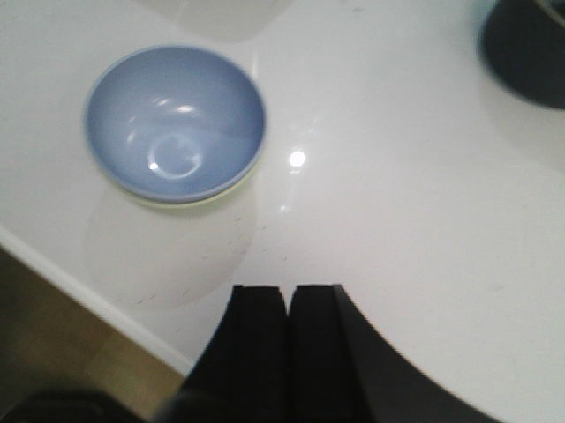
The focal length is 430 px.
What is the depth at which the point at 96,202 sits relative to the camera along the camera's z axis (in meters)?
0.371

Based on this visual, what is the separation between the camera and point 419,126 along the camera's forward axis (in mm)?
428

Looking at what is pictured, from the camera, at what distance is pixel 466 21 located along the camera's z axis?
1.629 ft

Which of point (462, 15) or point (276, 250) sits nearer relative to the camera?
point (276, 250)

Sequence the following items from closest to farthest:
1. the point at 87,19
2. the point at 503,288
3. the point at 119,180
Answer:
the point at 119,180 < the point at 503,288 < the point at 87,19

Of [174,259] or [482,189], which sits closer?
[174,259]

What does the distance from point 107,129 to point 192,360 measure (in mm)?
187

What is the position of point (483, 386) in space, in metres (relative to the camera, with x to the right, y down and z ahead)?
(0.149, 0.135, 0.320)

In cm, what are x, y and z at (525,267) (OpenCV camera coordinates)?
(20.4, 5.5, 36.5)

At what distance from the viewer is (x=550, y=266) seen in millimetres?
366

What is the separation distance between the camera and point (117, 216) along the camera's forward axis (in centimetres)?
36.6

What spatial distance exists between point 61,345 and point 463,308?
0.922 metres

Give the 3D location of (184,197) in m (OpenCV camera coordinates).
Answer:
(-0.066, -0.002, 0.302)

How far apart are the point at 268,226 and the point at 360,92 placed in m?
0.177

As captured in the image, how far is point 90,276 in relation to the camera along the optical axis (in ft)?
1.123

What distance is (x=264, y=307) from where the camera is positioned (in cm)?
10.4

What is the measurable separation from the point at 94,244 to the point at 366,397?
0.323m

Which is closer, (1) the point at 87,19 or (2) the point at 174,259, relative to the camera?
(2) the point at 174,259

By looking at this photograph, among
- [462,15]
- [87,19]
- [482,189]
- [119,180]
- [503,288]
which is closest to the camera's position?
[119,180]

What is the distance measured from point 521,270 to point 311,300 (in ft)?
1.048

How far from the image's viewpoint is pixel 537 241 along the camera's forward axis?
376 millimetres

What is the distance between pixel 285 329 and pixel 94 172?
1.094ft

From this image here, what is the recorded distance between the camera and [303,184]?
15.35 inches
